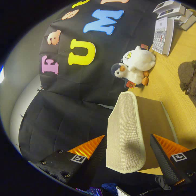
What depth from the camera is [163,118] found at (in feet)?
0.718

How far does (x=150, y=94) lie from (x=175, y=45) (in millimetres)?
319

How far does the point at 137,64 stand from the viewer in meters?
0.421

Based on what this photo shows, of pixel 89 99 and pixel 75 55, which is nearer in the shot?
pixel 75 55

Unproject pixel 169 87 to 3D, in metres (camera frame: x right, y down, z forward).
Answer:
(0.265, -0.048, 0.257)

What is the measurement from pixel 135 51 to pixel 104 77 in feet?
1.672

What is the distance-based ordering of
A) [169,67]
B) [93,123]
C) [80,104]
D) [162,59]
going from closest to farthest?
[169,67] → [162,59] → [93,123] → [80,104]

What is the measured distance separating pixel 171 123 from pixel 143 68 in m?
0.364

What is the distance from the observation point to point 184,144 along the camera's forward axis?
124 millimetres

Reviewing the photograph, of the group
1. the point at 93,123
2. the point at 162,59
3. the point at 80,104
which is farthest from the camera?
the point at 80,104

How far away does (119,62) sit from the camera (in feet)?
2.469

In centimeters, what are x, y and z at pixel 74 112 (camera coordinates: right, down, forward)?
(-28.0, 17.4, 99.0)

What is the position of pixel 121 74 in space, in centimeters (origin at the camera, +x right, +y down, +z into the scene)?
(12.3, -15.6, 47.9)

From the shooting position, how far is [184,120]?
0.154 metres

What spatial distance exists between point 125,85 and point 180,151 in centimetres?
48.3

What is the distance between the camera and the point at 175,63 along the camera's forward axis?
0.227m

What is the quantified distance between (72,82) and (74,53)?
15.07 inches

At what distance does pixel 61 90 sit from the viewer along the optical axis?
44.47 inches

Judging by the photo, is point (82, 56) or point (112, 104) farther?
point (112, 104)

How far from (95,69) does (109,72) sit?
150 millimetres

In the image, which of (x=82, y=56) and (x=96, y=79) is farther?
(x=96, y=79)

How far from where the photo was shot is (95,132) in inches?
33.92

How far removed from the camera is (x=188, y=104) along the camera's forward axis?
153 millimetres
